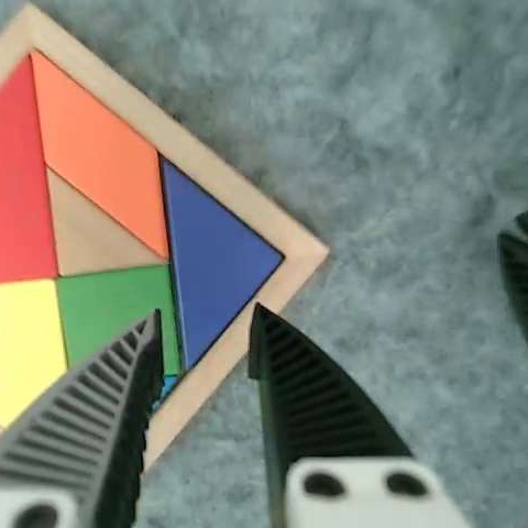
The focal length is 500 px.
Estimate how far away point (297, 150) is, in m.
0.137
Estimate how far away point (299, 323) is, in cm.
14.9
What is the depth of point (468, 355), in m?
0.151
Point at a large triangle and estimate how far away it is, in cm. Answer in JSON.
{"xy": [222, 261], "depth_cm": 14.9}
